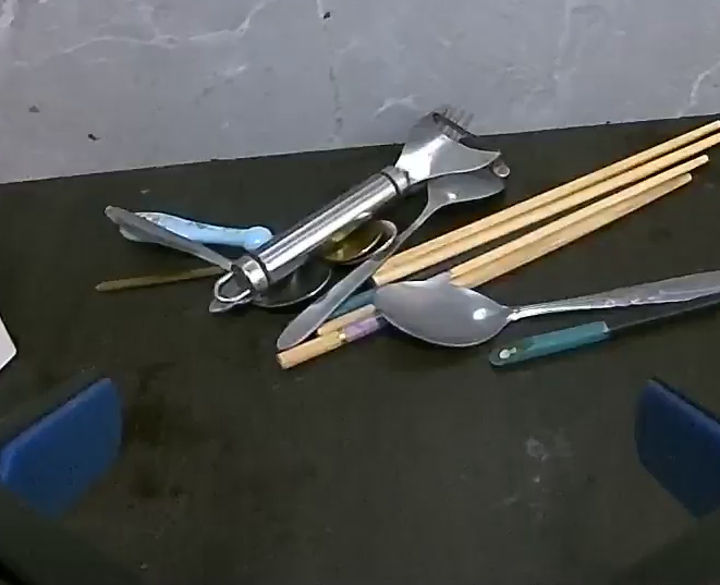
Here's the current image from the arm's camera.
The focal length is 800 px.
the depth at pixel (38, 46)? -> approximately 43.4 cm
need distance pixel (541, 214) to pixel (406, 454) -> approximately 15.7 cm
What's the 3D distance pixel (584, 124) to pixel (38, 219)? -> approximately 33.9 cm
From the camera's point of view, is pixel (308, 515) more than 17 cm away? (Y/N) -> Y
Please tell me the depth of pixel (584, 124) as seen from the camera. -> approximately 47.1 cm
